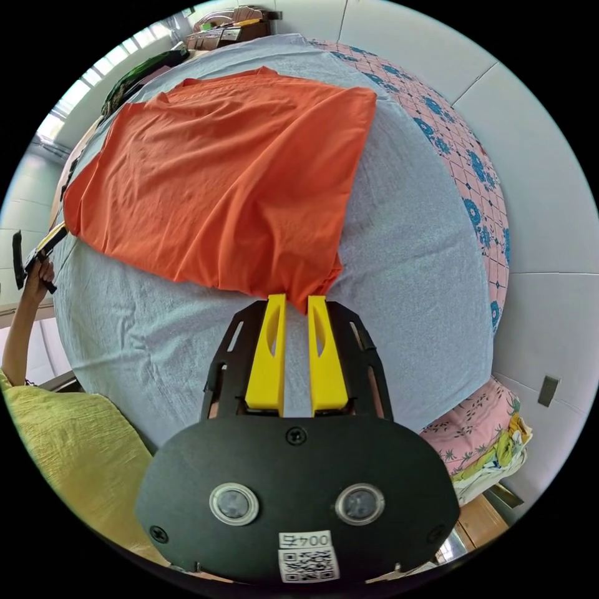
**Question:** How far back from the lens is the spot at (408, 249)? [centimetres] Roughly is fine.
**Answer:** 16 cm.

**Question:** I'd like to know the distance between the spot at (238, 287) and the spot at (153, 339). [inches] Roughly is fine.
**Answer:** 6 in.

